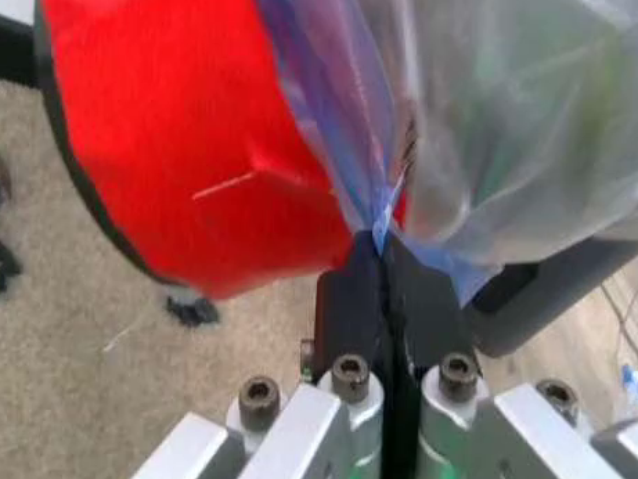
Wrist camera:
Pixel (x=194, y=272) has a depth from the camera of 22.9 centimeters.
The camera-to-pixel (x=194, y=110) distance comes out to 18.5 centimeters.
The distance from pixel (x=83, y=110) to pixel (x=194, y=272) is 7.4 centimeters.
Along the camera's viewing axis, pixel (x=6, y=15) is 40.9 centimeters out.
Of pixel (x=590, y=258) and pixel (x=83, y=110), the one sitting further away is pixel (x=590, y=258).
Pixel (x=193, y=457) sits 7.4 centimeters from the camera.
